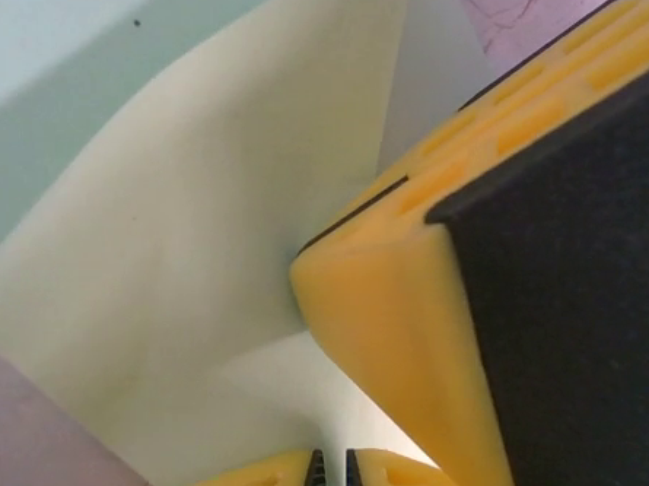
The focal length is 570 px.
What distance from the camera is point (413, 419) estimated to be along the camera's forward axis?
0.220ft

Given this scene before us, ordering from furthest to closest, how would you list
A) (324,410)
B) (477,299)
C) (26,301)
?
(324,410) → (26,301) → (477,299)

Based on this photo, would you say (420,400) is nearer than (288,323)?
Yes

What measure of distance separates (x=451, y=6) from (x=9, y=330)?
93 mm

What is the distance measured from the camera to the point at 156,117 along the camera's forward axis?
80 millimetres

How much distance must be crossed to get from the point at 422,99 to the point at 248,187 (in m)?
0.040

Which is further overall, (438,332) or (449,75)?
(449,75)

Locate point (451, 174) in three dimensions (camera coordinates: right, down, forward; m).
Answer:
(0.014, -0.007, 0.062)

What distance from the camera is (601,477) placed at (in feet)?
0.176

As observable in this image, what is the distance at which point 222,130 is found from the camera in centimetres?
8.5

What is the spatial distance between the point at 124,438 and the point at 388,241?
0.158ft

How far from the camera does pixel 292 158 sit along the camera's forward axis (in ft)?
0.299

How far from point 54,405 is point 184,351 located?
1.8cm

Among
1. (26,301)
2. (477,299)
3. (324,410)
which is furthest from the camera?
(324,410)

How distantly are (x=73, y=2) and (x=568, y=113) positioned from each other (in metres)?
0.062

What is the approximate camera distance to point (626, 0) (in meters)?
0.073

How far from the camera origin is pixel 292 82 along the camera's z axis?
9.1 cm

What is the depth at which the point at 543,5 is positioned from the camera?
0.125m

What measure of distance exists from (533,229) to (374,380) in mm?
33

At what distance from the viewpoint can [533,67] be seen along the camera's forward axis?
3.12 inches

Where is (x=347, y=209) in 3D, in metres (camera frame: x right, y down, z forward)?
(0.004, -0.005, 0.089)

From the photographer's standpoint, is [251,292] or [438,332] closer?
[438,332]

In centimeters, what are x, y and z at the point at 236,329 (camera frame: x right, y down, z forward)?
(-1.3, 1.3, 8.6)
